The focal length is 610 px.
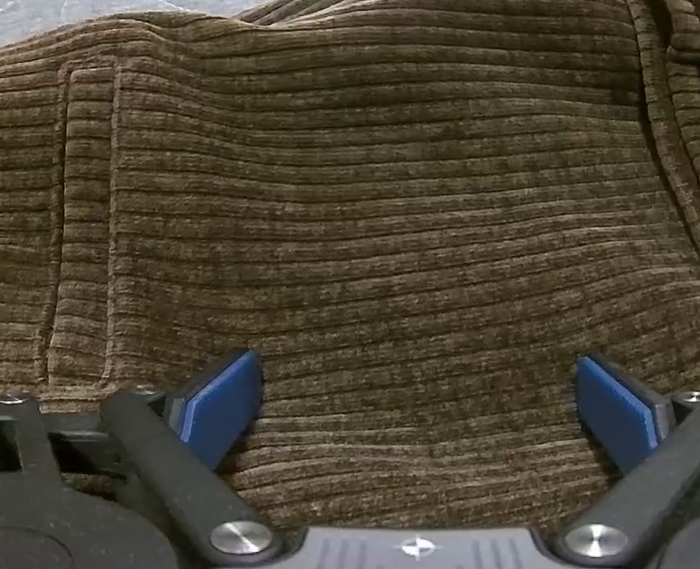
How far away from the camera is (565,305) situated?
0.519 ft

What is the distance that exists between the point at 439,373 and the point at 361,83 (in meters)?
0.08

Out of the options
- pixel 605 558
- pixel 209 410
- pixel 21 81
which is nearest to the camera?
pixel 605 558

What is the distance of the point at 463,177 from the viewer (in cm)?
16.5

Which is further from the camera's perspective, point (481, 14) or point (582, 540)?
point (481, 14)

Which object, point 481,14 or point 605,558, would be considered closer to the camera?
point 605,558

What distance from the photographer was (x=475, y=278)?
160mm

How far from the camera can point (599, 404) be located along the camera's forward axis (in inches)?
5.10

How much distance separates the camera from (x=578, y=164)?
16.7 cm

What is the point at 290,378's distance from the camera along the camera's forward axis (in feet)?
0.51

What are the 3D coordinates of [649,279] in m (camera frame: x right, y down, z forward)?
(0.086, 0.000, 0.159)

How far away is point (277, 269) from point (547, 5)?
4.36 inches

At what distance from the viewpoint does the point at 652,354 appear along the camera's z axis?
0.502 feet

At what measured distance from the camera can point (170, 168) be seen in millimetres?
151

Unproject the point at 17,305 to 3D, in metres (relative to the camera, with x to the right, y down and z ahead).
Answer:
(-0.096, 0.009, 0.154)

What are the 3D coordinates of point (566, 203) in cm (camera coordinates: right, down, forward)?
(6.2, -2.3, 16.5)

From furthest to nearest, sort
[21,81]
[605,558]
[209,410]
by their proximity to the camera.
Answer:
[21,81] > [209,410] > [605,558]

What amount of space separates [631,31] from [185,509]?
0.18m

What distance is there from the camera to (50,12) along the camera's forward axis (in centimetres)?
29.7

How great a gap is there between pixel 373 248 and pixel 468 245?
2.6 centimetres

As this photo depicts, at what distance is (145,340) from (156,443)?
0.216 feet

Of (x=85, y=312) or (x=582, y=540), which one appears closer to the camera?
(x=582, y=540)

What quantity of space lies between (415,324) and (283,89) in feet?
0.24
